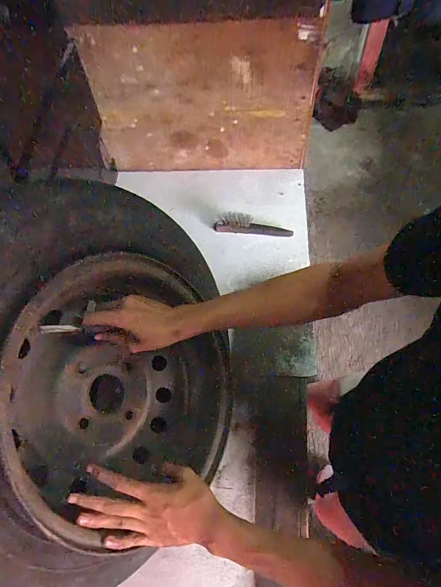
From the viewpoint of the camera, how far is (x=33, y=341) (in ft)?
1.460

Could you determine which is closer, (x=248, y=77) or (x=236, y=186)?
(x=248, y=77)

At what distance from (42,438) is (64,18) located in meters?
0.794

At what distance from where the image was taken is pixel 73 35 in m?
0.746

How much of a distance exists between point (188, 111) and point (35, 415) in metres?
0.789

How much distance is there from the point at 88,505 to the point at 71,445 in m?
0.112

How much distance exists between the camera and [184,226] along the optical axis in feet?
3.070

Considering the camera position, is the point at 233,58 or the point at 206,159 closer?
the point at 233,58

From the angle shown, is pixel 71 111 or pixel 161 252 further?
pixel 71 111

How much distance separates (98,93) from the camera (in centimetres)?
85.1

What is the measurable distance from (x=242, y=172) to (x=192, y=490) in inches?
33.95

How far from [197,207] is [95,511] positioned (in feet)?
2.548

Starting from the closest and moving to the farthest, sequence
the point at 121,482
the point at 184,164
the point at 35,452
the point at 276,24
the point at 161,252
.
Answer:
the point at 121,482, the point at 35,452, the point at 161,252, the point at 276,24, the point at 184,164

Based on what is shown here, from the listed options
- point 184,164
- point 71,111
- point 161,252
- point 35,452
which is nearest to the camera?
point 35,452

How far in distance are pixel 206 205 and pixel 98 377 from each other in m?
0.609

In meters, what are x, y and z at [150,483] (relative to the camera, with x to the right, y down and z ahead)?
(-0.087, 0.238, 0.384)

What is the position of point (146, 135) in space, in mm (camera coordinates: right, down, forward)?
(-199, -418, 953)

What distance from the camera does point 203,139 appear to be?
0.949 m

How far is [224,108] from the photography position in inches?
34.13

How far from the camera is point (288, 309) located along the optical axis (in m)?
0.469

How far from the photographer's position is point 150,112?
901mm

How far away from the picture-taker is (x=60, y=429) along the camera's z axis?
446mm

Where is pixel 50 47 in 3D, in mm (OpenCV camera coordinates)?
(-361, -517, 781)
